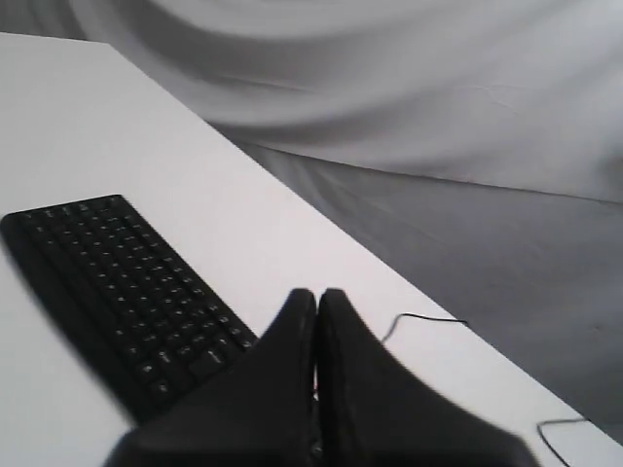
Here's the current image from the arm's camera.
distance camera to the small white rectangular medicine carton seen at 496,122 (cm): can't see any small white rectangular medicine carton
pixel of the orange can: no orange can in this image
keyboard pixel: 117,282
